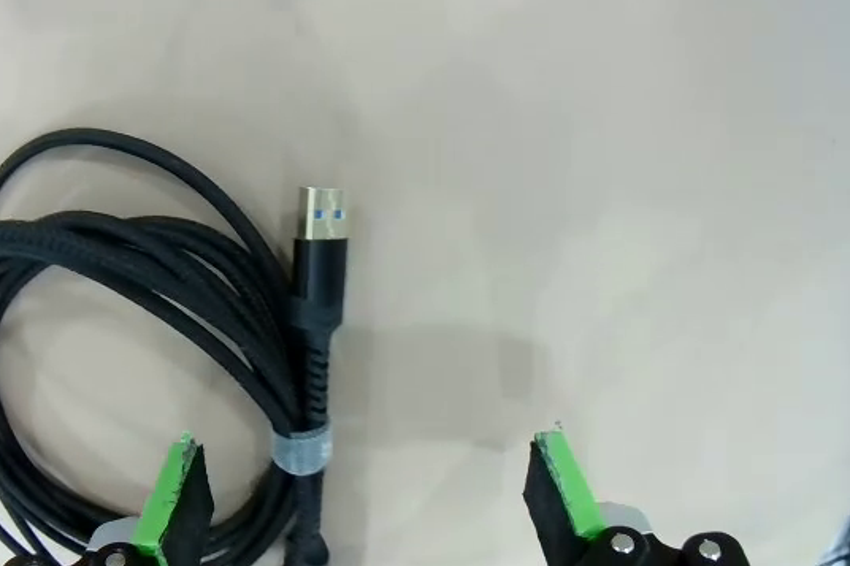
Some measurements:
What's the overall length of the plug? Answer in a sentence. The span of the plug along its longest direction is 0.037 m.
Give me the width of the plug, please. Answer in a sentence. The true width of the plug is 0.012 m.
